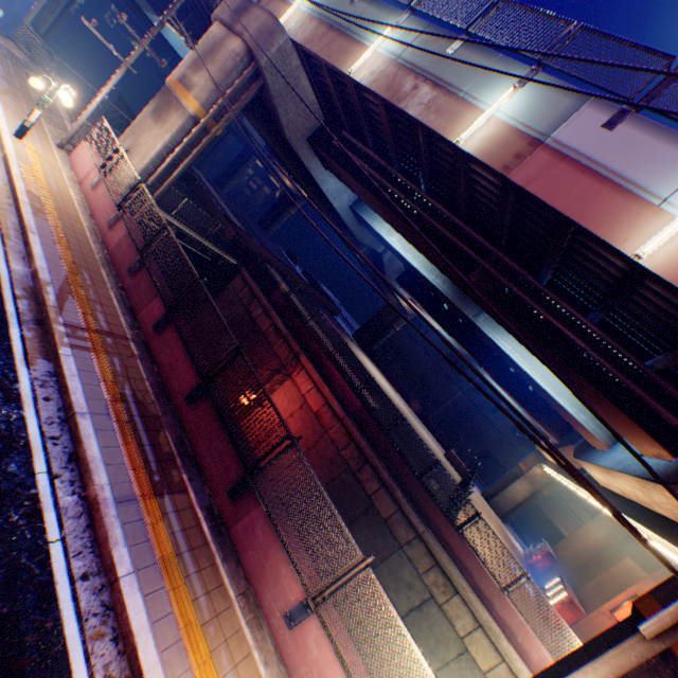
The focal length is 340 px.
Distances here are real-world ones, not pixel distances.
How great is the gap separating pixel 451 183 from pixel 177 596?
12598 mm

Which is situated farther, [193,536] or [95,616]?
[193,536]

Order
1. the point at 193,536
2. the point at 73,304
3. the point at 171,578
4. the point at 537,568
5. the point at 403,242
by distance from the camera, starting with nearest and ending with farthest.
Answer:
the point at 171,578
the point at 193,536
the point at 73,304
the point at 403,242
the point at 537,568

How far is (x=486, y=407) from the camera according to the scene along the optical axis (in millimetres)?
46094

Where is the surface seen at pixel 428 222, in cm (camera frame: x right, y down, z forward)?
(323, -418, 1223)

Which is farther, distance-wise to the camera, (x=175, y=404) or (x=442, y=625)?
(x=442, y=625)

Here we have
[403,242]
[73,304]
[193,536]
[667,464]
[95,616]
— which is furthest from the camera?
[403,242]

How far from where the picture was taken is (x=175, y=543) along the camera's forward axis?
18.0ft

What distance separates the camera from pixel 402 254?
61.4 feet

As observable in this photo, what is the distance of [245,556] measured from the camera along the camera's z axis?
6172 mm

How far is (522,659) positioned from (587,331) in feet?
40.2

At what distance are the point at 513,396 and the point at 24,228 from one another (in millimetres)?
27130

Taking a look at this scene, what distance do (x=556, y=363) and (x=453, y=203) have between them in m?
6.33

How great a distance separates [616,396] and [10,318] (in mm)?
13998

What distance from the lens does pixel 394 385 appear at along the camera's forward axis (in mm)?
39094

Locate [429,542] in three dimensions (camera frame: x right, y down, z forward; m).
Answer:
(3.79, 8.53, 14.18)

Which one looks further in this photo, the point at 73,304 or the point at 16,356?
the point at 73,304

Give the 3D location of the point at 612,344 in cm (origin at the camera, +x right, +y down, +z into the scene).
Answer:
(736, 16, 912)

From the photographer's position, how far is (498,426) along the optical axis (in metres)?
43.3

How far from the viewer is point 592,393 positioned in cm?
975

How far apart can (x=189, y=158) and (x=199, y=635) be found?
1561 cm

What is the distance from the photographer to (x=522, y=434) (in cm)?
4256

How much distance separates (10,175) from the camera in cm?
948
